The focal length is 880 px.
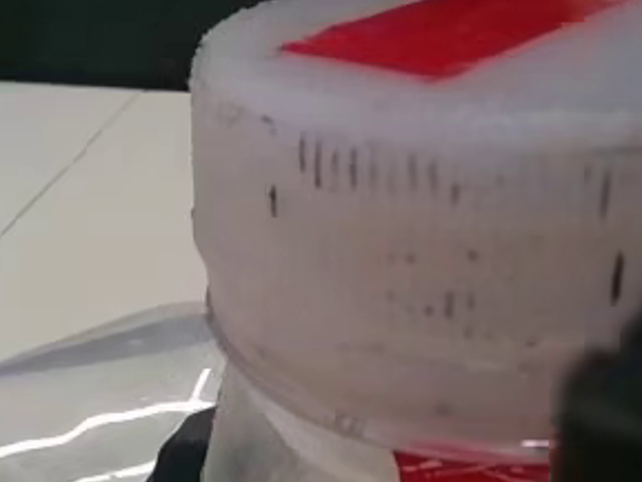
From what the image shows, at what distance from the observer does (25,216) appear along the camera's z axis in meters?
0.425

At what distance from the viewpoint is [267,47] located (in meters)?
0.059

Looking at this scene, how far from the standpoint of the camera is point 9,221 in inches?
16.66

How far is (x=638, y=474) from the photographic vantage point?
2.02 inches

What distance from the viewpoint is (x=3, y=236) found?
1.346 ft

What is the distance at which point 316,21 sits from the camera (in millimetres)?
61

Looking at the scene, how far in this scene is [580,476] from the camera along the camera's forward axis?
5.6cm

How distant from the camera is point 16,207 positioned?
17.10 inches
